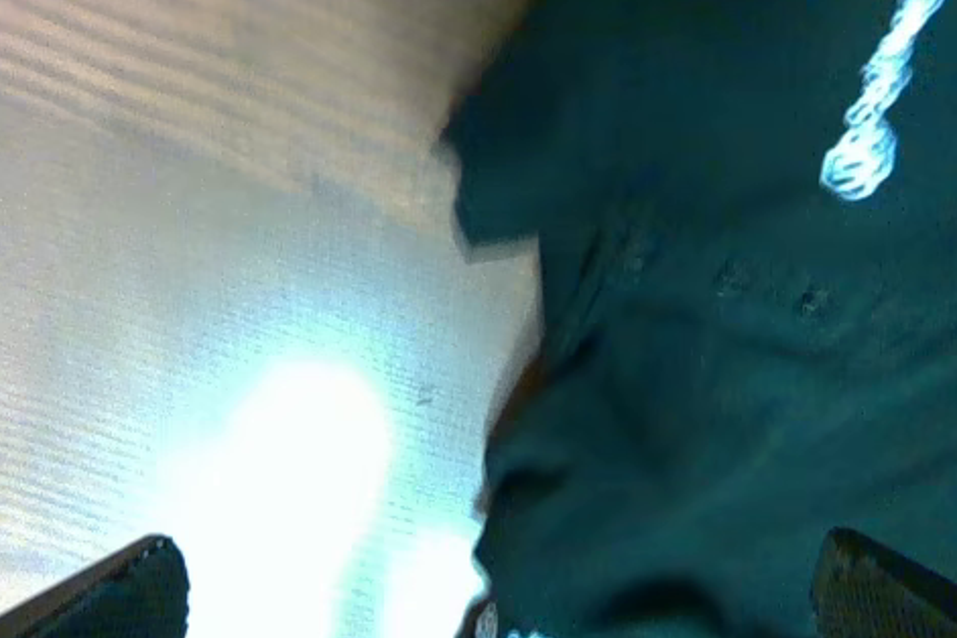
### State the lateral offset of the dark cloth near (836,362) with respect to the gripper tips.
Right: 5.8 inches.

### How far past the fingertips, in the pointing direction, is the dark cloth near (836,362)?
6.8 inches.

